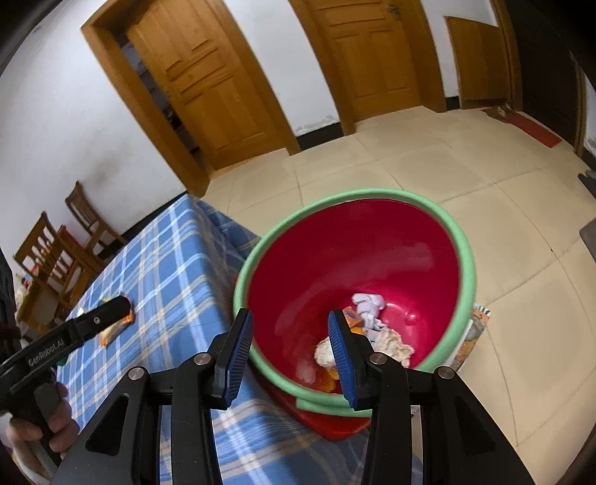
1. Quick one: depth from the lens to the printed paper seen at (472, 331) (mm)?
Maybe 304 mm.
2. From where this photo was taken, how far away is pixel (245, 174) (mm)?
1724 mm, roughly.
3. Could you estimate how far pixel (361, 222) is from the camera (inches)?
It's 11.8 in away.
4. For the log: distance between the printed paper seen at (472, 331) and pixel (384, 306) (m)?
Estimated: 0.185 m.
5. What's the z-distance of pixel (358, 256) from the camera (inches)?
Around 13.8 in.
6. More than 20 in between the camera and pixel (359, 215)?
no
